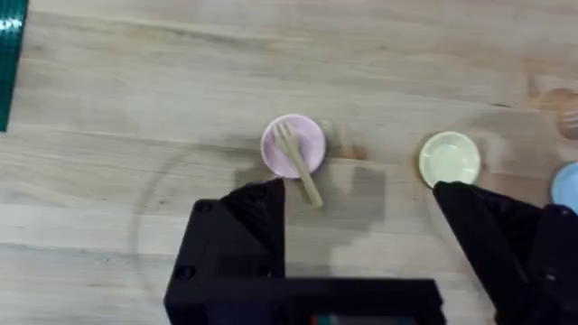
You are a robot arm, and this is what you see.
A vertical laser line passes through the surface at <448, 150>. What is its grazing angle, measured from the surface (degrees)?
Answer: 87°
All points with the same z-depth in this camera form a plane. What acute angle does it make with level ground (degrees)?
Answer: 5°
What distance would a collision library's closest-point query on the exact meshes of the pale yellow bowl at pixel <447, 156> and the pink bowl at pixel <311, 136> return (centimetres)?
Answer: 12.0 centimeters
